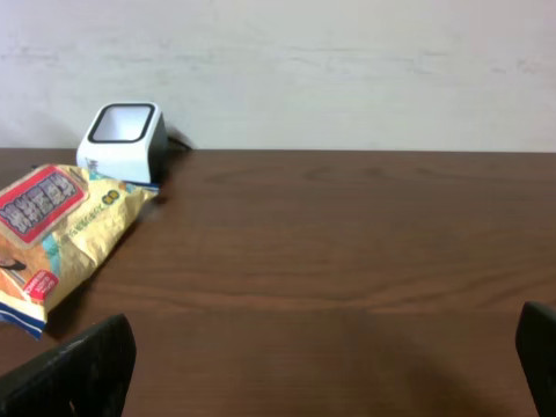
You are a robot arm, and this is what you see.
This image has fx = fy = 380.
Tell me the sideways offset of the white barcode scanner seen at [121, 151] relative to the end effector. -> 23.7 centimetres left.
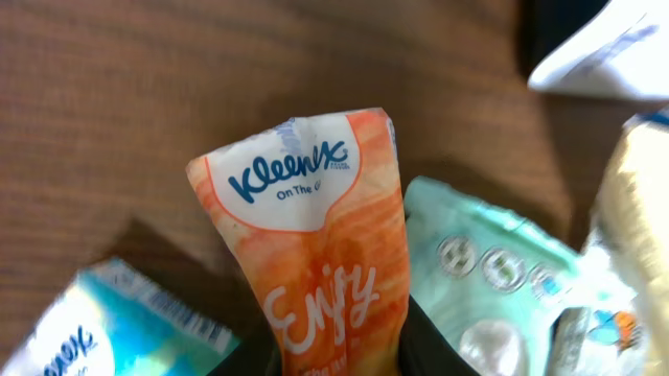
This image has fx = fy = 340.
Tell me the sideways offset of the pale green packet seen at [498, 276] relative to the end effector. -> 5.4 centimetres right.
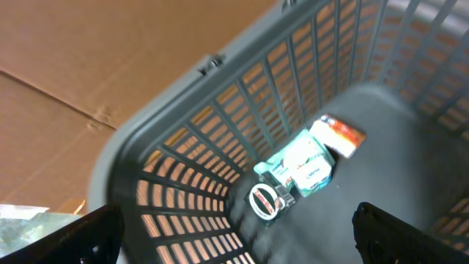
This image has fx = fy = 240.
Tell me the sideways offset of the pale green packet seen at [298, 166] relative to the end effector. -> 9.9 centimetres right.
